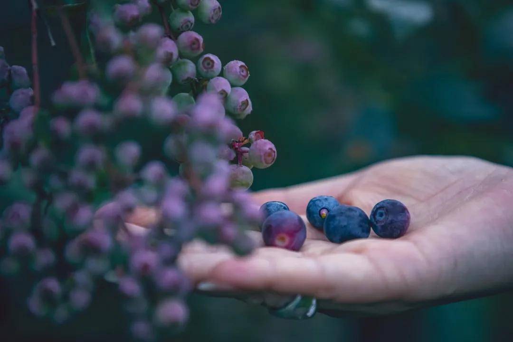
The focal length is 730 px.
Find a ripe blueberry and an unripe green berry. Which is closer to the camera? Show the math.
Ripe blueberry: pixel (346, 224), depth ~ 27.4 cm
Unripe green berry: pixel (238, 103), depth ~ 23.9 cm
Depths: 23.9 < 27.4
Closer: unripe green berry
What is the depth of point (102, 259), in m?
0.200
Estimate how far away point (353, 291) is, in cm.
22.5
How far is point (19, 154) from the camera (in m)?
0.204
